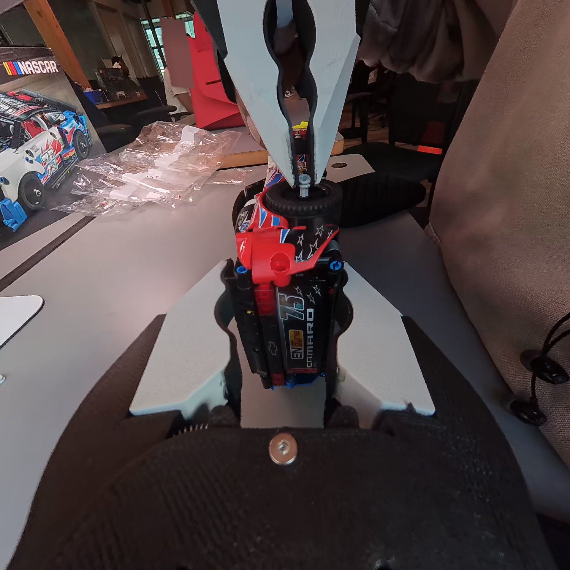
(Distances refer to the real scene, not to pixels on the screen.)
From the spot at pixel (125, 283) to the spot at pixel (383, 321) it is 33.0 centimeters.
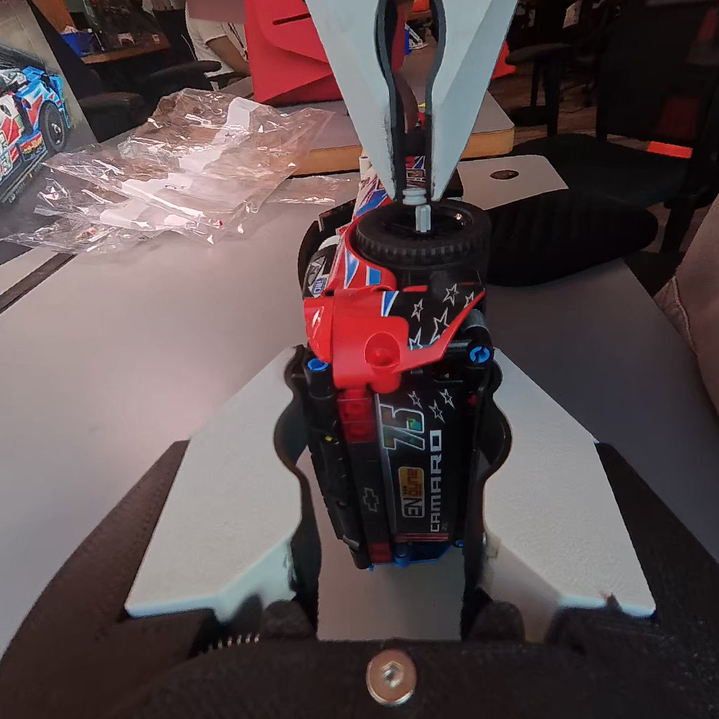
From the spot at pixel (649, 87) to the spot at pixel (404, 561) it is 158.4 centimeters.
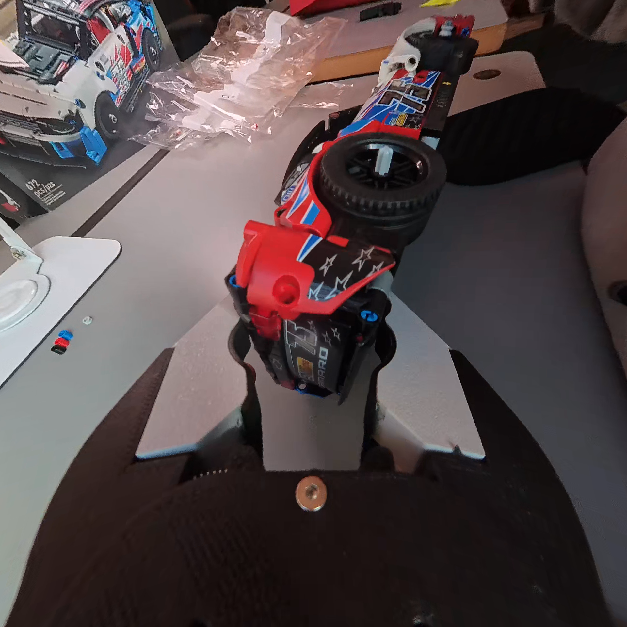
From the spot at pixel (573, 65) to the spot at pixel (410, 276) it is 113.7 centimeters.
